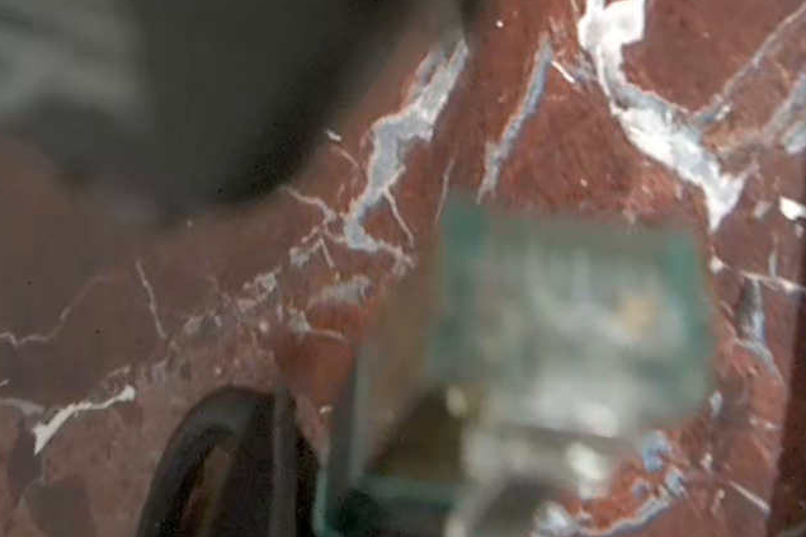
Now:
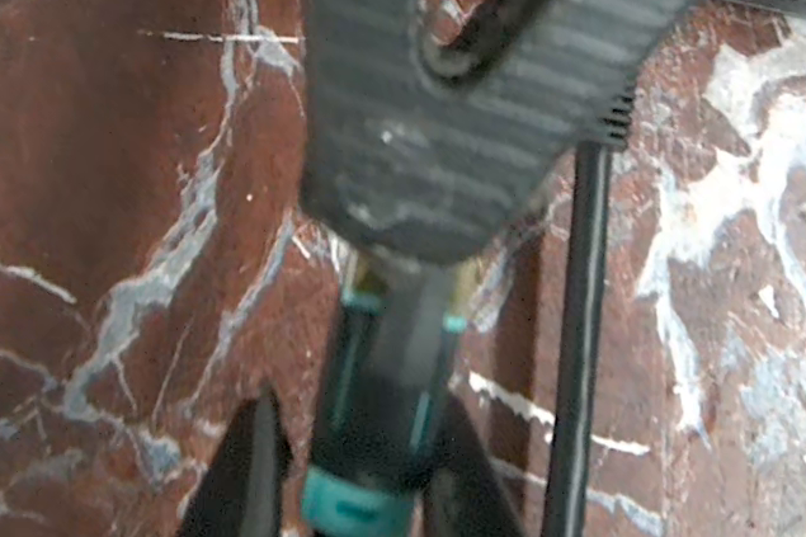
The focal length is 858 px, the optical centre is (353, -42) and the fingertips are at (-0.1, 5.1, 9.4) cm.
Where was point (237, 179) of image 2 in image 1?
[485, 7]
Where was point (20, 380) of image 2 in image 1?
[303, 213]
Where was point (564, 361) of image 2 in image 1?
out of view
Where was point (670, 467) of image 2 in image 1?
out of view
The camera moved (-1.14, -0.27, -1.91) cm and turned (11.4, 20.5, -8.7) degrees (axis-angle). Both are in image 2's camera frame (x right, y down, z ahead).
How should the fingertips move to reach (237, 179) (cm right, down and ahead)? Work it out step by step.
Match in image 1: (485, 7)
Lens distortion: small
With the camera's turn undone = (485, 7) rotated by (-11.4, -20.5, 8.7) degrees = (151, 182)
Parallax in x = 151 − 237 = -86 px
Pixels from centre = 151 − 353 = -202 px
Depth = (focal length × move right − pixels from centre × move ahead) ÷ parallax = (858 × (-1.14) − (-202) × (-1.91)) ÷ (-86) = (-978.12 − 385.82) ÷ (-86) = -1363.94 ÷ (-86) = 15.9 cm
Right of the camera ≈ -2.1 cm
Down from the camera ≈ 3.8 cm
From the fingertips = (right, down, depth) − fingertips = (-2.1, 3.8, 15.9) − (-0.1, 5.1, 9.4) = (-2.0, -1.3, 6.5) cm
Between the fingers? no
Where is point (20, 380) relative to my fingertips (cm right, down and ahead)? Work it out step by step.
Match in image 1: (303, 213)
Lens distortion: small
With the camera's turn undone = (303, 213) rotated by (-11.4, -20.5, 8.7) degrees = (-109, 415)
Parallax in x = -109 − 20 = -129 px
Pixels from centre = -109 − 353 = -462 px
Depth = (focal length × move right − pixels from centre × move ahead) ÷ parallax = (858 × (-1.14) − (-462) × (-1.91)) ÷ (-129) = (-978.12 − 882.42) ÷ (-129) = -1860.54 ÷ (-129) = 14.4 cm
Right of the camera ≈ -5.6 cm
Down from the camera ≈ 6.6 cm
From the fingertips = (right, down, depth) − fingertips = (-5.6, 6.6, 14.4) − (-0.1, 5.1, 9.4) = (-5.5, 1.5, 5.0) cm
Between the fingers? no
